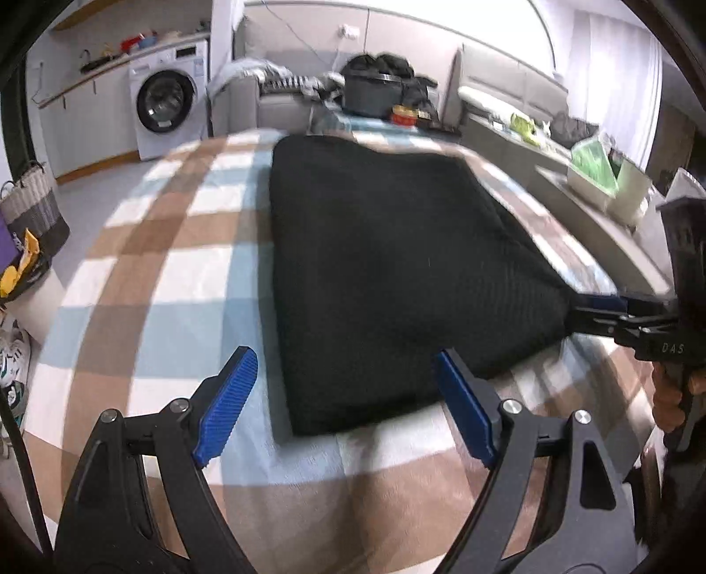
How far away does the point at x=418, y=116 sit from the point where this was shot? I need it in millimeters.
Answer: 1218 millimeters
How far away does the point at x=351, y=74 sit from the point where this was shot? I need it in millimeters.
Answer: 1135 millimeters
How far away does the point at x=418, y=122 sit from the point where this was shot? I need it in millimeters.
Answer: 1200 millimeters
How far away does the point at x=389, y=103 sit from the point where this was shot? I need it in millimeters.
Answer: 1189 millimeters
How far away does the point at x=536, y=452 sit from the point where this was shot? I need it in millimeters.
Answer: 58 millimeters
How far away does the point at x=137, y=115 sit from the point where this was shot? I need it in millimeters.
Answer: 1449 millimeters
